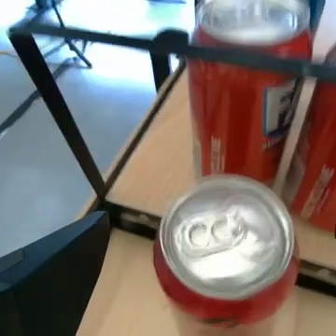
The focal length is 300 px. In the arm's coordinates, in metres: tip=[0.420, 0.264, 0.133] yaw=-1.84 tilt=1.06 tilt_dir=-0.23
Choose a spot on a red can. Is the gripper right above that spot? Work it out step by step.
Red can: at (226, 245)
Going straight down, the gripper lands at: (217, 244)
Offset right in the image ≈ 0.003 m
Offset up in the image ≈ -0.001 m
Image right, in the arm's axes = (cos(yaw), sin(yaw)) = (cos(-1.84), sin(-1.84)) = (-0.266, -0.964)
Image up, in the arm's axes = (-sin(yaw), cos(yaw)) = (0.964, -0.266)
Move = offset right × image right + offset up × image up = 0.003 × (-0.266, -0.964) + (-0.001) × (0.964, -0.266) = (-0.002, -0.003) m
New position = tip + move = (0.420, 0.264) + (-0.002, -0.003) = (0.418, 0.261) m
Distance to move = √((-0.002)² + (-0.003)²) = 0.004 m
Lined up (within 0.02 m)? 0.004 < 0.02, so yes
